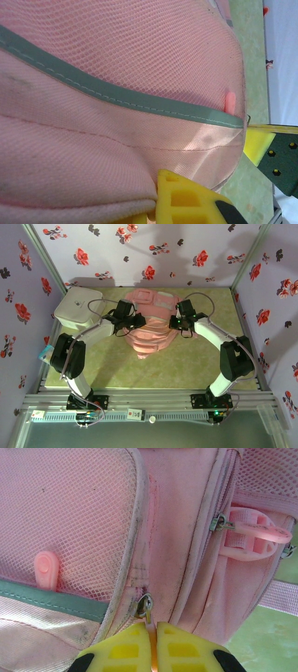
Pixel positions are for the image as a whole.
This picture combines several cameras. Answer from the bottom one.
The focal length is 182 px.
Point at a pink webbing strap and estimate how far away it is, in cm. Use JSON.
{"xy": [279, 597], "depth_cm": 15.5}
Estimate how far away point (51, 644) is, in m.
0.097
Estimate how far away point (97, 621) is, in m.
0.088
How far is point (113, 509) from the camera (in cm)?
9.1
